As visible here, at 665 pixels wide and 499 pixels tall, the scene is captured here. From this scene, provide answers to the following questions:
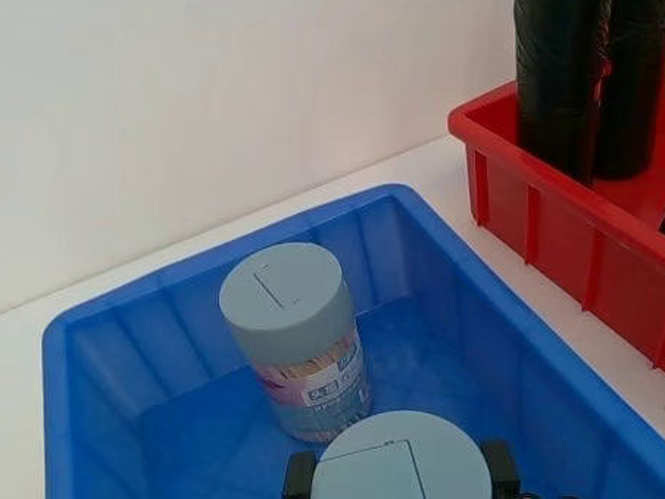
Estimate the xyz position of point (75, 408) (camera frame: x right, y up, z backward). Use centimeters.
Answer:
(-9.2, -5.7, -21.3)

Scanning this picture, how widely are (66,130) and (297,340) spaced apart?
0.706 ft

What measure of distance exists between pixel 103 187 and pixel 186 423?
0.536ft

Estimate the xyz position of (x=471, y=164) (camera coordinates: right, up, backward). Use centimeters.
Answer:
(8.1, 5.0, -33.6)

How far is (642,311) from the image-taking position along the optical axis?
0.818 ft

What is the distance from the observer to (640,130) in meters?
0.341

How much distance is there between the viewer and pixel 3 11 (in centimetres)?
30.2

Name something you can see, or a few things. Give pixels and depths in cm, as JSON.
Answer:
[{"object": "blue box", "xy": [125, 376], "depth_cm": 27.0}]

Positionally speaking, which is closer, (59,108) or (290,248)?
(290,248)

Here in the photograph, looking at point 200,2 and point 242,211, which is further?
point 242,211

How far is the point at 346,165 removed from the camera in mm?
424

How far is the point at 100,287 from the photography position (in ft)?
1.249

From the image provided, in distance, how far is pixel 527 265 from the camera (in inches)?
12.73

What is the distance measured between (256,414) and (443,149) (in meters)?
0.251

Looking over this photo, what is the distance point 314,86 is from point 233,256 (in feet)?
0.550

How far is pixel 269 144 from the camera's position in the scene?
0.393 metres

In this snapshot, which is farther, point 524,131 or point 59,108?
point 59,108

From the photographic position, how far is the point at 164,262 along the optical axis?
389 mm
